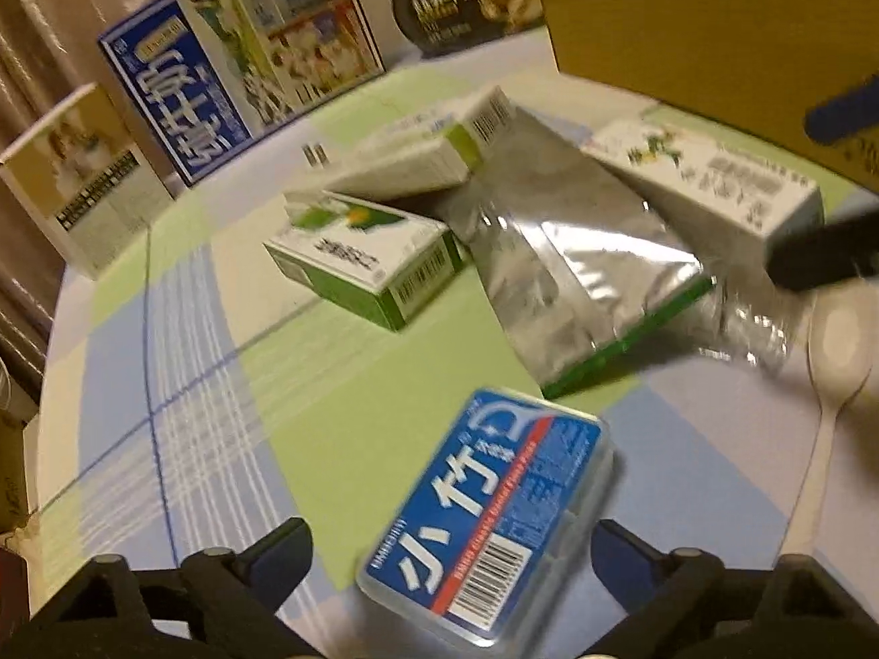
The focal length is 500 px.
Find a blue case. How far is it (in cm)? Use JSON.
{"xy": [474, 553], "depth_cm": 13.6}
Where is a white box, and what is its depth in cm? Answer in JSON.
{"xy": [731, 203], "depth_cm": 15.2}
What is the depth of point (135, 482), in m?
0.25
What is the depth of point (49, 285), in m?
1.08
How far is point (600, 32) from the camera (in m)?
0.32
